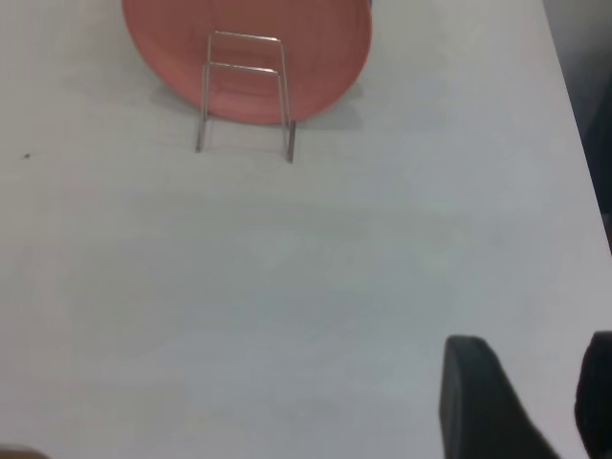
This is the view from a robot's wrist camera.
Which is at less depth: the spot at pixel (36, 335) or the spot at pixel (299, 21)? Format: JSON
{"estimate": "spot at pixel (36, 335)"}
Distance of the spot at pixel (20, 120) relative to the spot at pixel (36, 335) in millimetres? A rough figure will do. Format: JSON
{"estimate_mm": 218}
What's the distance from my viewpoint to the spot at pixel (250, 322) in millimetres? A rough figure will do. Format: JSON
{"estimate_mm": 456}
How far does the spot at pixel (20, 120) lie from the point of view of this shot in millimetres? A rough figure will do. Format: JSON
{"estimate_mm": 545}
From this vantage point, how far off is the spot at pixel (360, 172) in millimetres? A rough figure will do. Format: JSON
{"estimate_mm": 541}
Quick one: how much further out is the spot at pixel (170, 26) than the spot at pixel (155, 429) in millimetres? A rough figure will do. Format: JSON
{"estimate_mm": 102}
